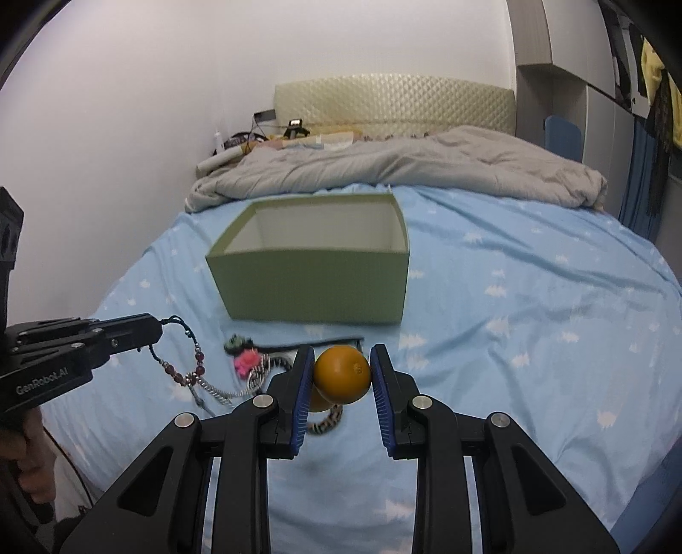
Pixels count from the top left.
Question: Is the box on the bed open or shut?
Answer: Open

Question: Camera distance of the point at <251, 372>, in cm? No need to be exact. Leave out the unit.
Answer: 27

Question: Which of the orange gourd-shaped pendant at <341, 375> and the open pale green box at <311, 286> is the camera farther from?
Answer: open pale green box

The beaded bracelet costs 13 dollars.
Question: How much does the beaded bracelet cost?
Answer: The beaded bracelet costs 13 dollars.

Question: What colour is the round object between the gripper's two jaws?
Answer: Orange

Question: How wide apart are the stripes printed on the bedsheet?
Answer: It has small white shapes, not stripes

